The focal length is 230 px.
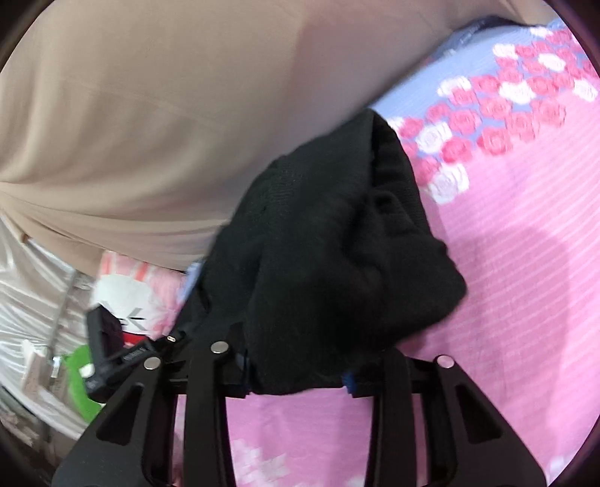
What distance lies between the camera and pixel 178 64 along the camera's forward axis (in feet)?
0.53

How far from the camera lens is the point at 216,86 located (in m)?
0.20

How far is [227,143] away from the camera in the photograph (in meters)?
0.27

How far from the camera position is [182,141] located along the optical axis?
0.25 m

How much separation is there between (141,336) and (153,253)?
1.028 ft

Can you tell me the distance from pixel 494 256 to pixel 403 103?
210 mm

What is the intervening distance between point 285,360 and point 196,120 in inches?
10.68

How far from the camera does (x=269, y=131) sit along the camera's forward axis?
27.0cm

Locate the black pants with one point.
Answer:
[338, 232]

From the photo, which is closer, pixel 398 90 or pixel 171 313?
pixel 398 90

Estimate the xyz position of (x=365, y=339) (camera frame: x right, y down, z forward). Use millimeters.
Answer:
(25, 37, 82)

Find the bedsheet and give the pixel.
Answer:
(525, 300)

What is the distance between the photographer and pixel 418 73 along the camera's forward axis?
21.4cm

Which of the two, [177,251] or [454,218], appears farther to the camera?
[177,251]

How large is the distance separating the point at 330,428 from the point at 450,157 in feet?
0.74

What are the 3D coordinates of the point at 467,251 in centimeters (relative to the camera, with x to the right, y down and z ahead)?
(10.3, 0.5, 11.5)

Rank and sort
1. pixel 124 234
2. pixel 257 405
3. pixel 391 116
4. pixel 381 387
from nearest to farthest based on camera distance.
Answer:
pixel 381 387 < pixel 257 405 < pixel 391 116 < pixel 124 234

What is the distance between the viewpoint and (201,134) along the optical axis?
0.25m

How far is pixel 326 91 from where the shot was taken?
0.760 ft
